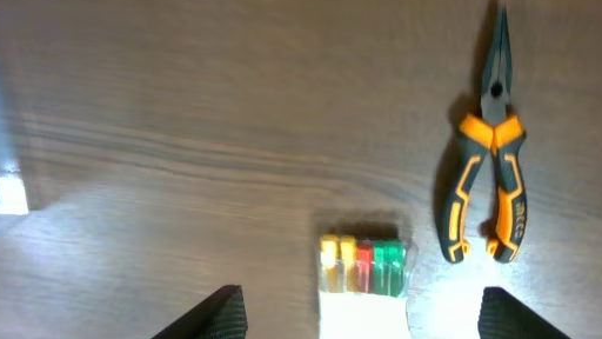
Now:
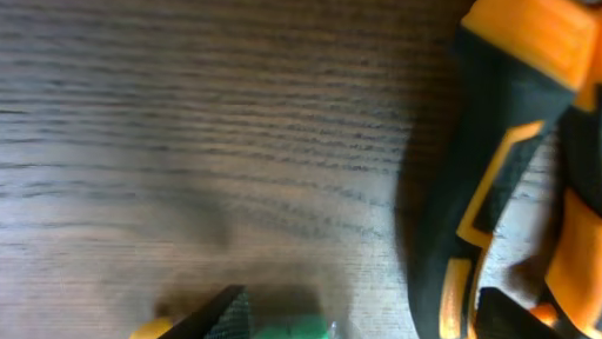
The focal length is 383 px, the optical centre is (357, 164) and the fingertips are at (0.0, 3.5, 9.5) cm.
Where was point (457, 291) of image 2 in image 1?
[456, 217]
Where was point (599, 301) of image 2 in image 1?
[509, 229]
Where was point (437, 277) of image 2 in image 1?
[448, 211]
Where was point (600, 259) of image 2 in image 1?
[507, 209]
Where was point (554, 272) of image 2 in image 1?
[497, 223]
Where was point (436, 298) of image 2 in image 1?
[447, 221]
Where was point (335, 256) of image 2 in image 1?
[407, 210]
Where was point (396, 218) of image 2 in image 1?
[432, 196]
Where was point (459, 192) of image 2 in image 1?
[456, 178]
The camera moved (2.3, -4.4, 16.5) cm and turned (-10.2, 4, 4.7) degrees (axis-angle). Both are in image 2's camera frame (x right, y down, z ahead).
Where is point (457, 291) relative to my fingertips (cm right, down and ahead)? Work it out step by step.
Match in image 1: (456, 217)
Lens distortion: small
Without the rotation = (456, 217) rotated by (10.2, -4, -4.7) degrees = (428, 141)
Shift in y = 141 - 291 = -150 px
Pixels from centre = 141 - 164 = -23 px
Depth = (focal length * move down - pixels from centre * move ahead) / shift = (383 * (-4.4) - (-23) * 16.5) / (-150) = (-1685.2 - (-379.5)) / (-150) = -1305.7 / (-150) = 8.7 cm
Right of the camera = (x - centre x) * depth / focal length = (457 - 357) * 8.7 / 383 = 2.3 cm
Down from the camera = (y - centre y) * depth / focal length = (291 - 164) * 8.7 / 383 = 2.9 cm
Offset = (right, down, depth) - fingertips = (2.3, 2.9, 8.7) - (0.0, 3.5, 9.5) = (2.3, -0.6, -0.8) cm
Between the fingers? maybe
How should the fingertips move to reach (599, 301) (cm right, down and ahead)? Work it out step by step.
Match in image 1: (509, 229)
Lens distortion: small
Without the rotation = (509, 229) rotated by (10.2, -4, -4.7) degrees = (479, 148)
Shift in y = 148 - 301 = -153 px
Pixels from centre = 148 - 164 = -16 px
Depth = (focal length * move down - pixels from centre * move ahead) / shift = (383 * (-4.4) - (-16) * 16.5) / (-153) = (-1685.2 - (-264)) / (-153) = -1421.2 / (-153) = 9.3 cm
Right of the camera = (x - centre x) * depth / focal length = (599 - 357) * 9.3 / 383 = 5.9 cm
Down from the camera = (y - centre y) * depth / focal length = (301 - 164) * 9.3 / 383 = 3.3 cm
Offset = (right, down, depth) - fingertips = (5.9, 3.3, 9.3) - (0.0, 3.5, 9.5) = (5.9, -0.2, -0.2) cm
Between the fingers? no
